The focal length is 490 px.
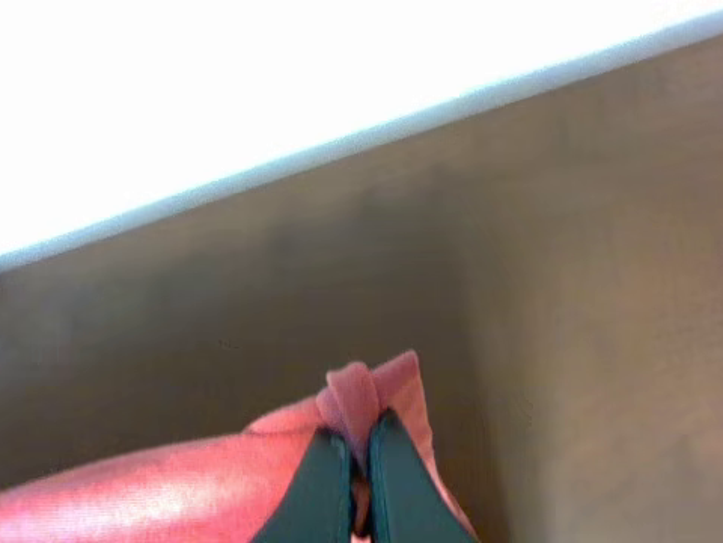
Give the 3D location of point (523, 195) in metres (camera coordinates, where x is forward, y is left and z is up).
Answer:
(0.424, -0.140, 0.066)

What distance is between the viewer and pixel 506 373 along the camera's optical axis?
0.388 metres

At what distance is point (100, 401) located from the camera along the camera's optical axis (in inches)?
18.90

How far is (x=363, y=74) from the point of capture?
379 millimetres

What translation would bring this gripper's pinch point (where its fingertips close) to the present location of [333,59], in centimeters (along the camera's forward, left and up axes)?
(25.9, 2.0, 18.9)

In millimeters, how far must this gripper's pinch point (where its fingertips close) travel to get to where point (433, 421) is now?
315

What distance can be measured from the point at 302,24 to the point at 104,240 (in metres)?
0.349

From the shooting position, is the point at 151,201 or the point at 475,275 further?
the point at 151,201

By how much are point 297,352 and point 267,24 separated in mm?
263

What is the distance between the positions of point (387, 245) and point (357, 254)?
0.095 feet

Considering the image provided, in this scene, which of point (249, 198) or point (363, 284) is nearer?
point (363, 284)

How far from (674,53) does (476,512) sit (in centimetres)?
41.7

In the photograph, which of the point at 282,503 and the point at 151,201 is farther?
the point at 151,201

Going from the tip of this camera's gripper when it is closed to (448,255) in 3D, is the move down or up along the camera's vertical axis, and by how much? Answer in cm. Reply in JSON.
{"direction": "up", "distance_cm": 4.8}

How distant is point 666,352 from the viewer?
36.1cm

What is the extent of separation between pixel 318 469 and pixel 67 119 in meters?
0.384

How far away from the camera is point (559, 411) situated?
1.212 ft

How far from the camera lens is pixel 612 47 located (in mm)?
408

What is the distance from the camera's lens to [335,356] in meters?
0.429

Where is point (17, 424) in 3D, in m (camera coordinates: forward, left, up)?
(0.500, 0.357, -0.158)

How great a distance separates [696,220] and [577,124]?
0.125m

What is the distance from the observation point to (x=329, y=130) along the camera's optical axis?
1.427ft

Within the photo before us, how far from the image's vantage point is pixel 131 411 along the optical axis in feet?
1.535

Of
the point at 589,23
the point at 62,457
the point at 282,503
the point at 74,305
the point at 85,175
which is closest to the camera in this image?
the point at 282,503

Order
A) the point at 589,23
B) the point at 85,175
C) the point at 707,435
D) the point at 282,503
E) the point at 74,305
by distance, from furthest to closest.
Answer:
the point at 74,305, the point at 85,175, the point at 589,23, the point at 707,435, the point at 282,503

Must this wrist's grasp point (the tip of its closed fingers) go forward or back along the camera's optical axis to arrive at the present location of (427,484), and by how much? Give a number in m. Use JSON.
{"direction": "back", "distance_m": 0.028}

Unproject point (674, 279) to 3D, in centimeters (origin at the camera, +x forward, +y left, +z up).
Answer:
(37.4, -24.0, -0.6)
